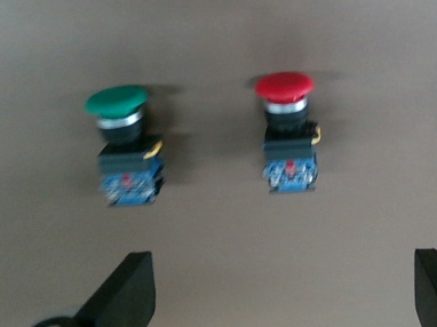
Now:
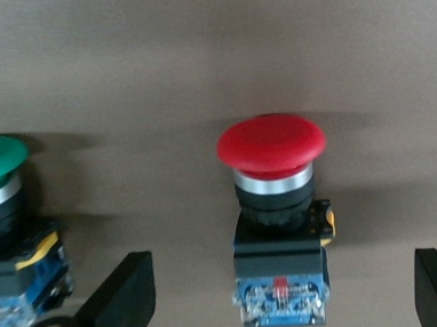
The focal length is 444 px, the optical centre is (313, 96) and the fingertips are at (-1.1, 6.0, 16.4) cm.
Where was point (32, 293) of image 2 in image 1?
[151, 172]
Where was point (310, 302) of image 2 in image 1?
[307, 176]
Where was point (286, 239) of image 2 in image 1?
[293, 138]
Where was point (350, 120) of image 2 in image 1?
[330, 75]
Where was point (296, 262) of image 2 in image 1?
[299, 151]
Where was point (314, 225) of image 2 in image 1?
[308, 133]
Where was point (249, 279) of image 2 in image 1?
[273, 162]
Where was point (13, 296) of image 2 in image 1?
[142, 173]
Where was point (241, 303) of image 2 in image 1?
[268, 177]
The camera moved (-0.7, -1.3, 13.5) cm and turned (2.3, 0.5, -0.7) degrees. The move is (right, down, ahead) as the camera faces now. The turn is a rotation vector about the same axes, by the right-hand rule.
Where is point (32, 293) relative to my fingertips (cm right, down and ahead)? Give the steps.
In image 1: (151, 172)
Lens distortion: small
With the camera's turn undone = (151, 172) rotated by (-2.3, -0.5, 0.7) degrees = (144, 189)
Parallax in x = 144 − 32 = 112 px
Pixels from centre = 144 − 313 = -169 px
Depth = (focal length × move right − pixels from centre × move ahead) / parallax = (444 × (-0.7) − (-169) × 13.5) / 112 = (-310.8 − (-2281.5)) / 112 = 1970.7 / 112 = 17.6 cm
Right of the camera ≈ -11.3 cm
Down from the camera ≈ 7.9 cm
Offset = (right, down, depth) − fingertips = (-11.3, 7.9, 17.6) − (-1.1, 6.0, 16.4) = (-10.2, 1.9, 1.2) cm
If I closed now, would that point be between the fingertips? no
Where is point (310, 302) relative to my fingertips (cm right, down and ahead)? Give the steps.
In image 1: (307, 176)
Lens distortion: small
With the camera's turn undone = (307, 176) rotated by (-2.3, -0.5, 0.7) degrees = (302, 194)
Parallax in y = 194 − 302 = -108 px
Pixels from centre = 194 − 96 = 98 px
Depth = (focal length × move down − pixels from centre × move ahead) / parallax = (444 × (-1.3) − 98 × 13.5) / (-108) = (-577.2 − 1323) / (-108) = -1900.2 / (-108) = 17.6 cm
Right of the camera = (x − centre x) × depth / focal length = (310 − 313) × 17.6 / 444 = -0.1 cm
Down from the camera = (y − centre y) × depth / focal length = (302 − 96) × 17.6 / 444 = 8.2 cm
Offset = (right, down, depth) − fingertips = (-0.1, 8.2, 17.6) − (-1.1, 6.0, 16.4) = (1.0, 2.2, 1.2) cm
If I closed now, would that point be between the fingertips? no
